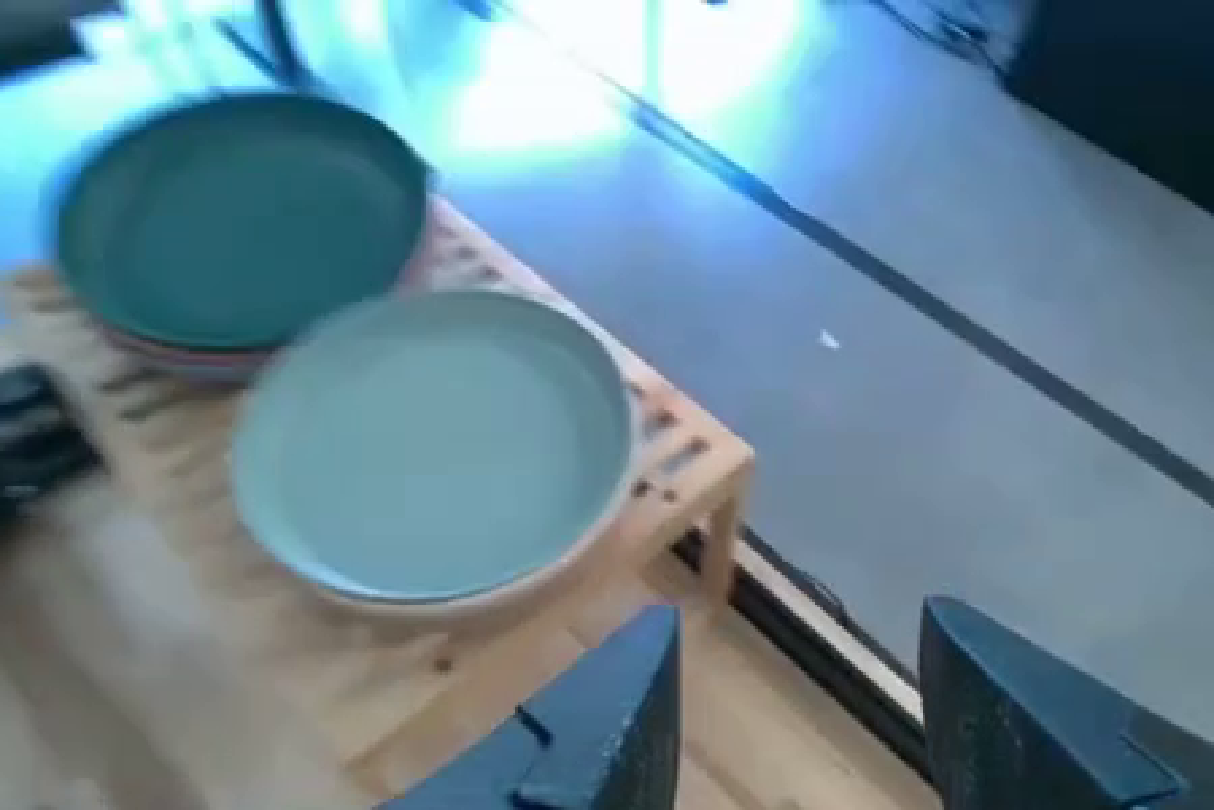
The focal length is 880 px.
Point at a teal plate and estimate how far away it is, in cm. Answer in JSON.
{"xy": [432, 436], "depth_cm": 44.3}
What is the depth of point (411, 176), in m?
0.511
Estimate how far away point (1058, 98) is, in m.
2.724
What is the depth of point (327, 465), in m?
0.420
